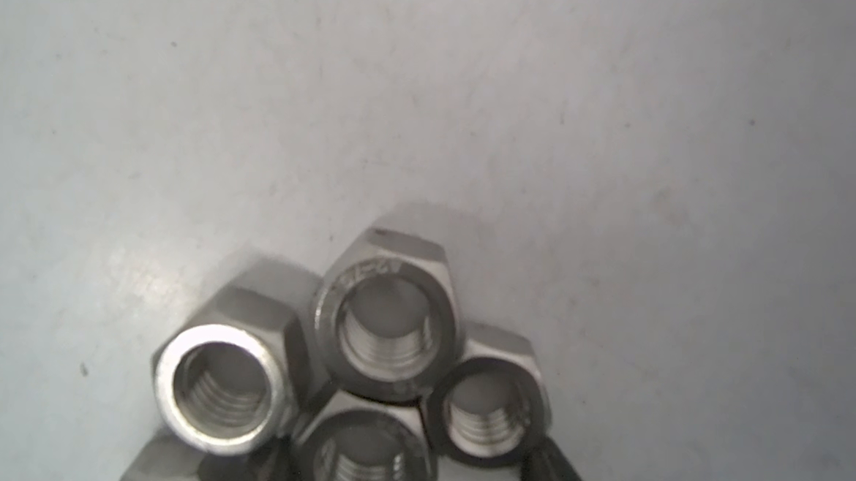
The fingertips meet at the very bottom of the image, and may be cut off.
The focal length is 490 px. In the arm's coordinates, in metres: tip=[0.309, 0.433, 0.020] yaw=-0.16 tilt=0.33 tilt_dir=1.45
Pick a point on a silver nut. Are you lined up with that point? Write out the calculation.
Silver nut: at (361, 475)
Spot straight below the gripper: (415, 465)
Offset right in the image ~ -0.010 m
Offset up in the image ~ 0.003 m
Image right, in the arm's axes = (cos(yaw), sin(yaw)) = (cos(-0.16), sin(-0.16)) = (0.987, -0.159)
Image up, in the arm's axes = (-sin(yaw), cos(yaw)) = (0.159, 0.987)
Move = offset right * image right + offset up * image up = -0.010 * (0.987, -0.159) + 0.003 * (0.159, 0.987) = (-0.009, 0.005) m
Target = tip + move = (0.309, 0.433) + (-0.009, 0.005) = (0.300, 0.438) m
Length of the move = sqrt((-0.009)**2 + 0.005**2) = 0.010 m
Lined up (within 0.02 m)? 0.010 < 0.02, so yes
